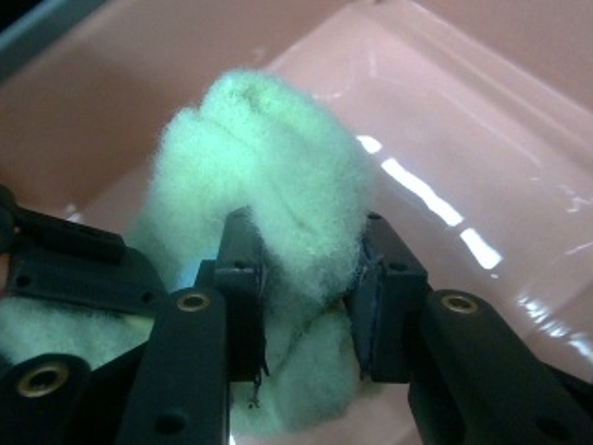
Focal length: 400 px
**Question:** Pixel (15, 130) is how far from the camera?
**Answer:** Approximately 15.5 cm.

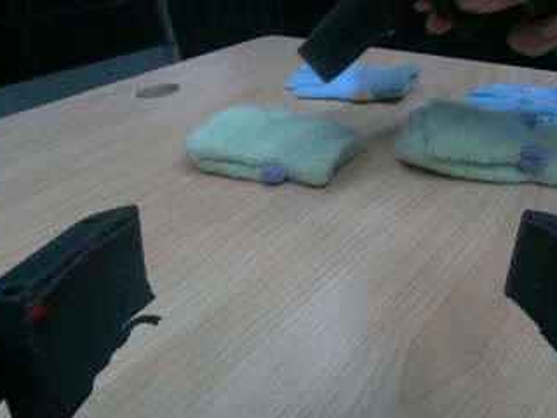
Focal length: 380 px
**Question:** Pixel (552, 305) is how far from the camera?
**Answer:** Approximately 7.8 cm.

